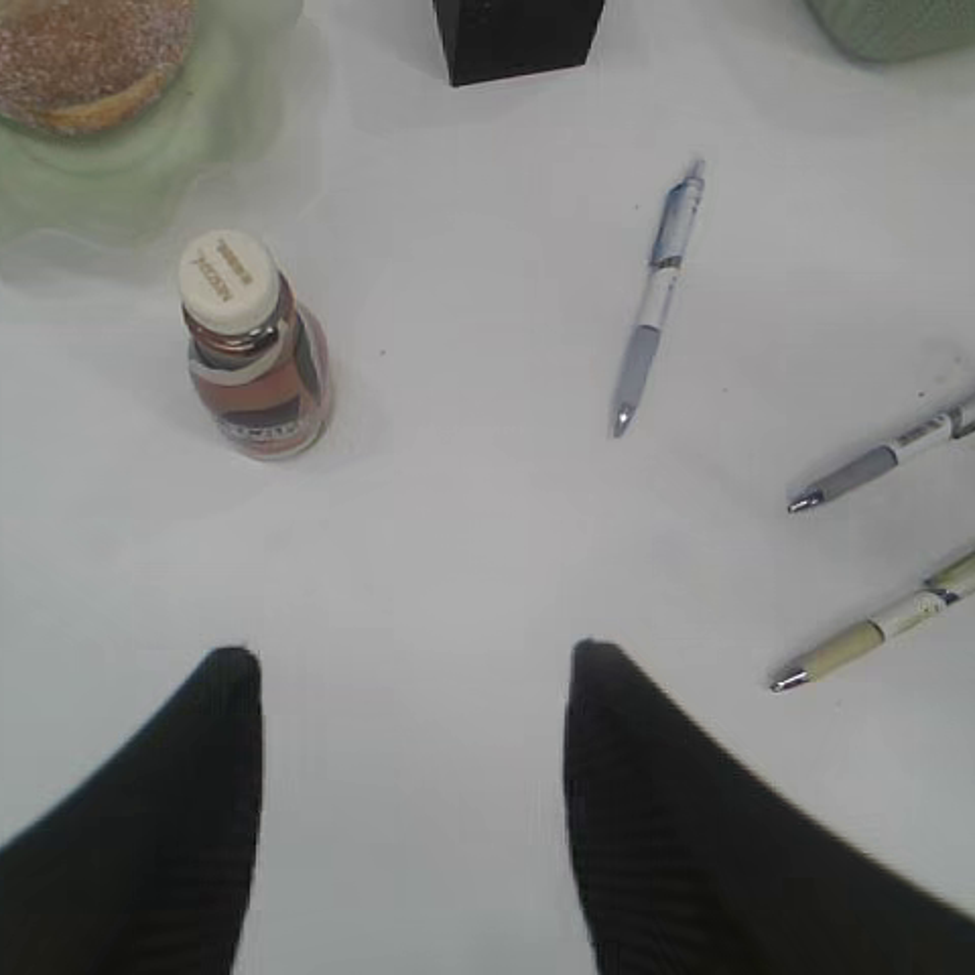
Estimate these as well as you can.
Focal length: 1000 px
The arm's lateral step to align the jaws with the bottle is two inches left.
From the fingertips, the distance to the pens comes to sixteen inches.
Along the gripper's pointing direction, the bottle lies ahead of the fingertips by nine inches.
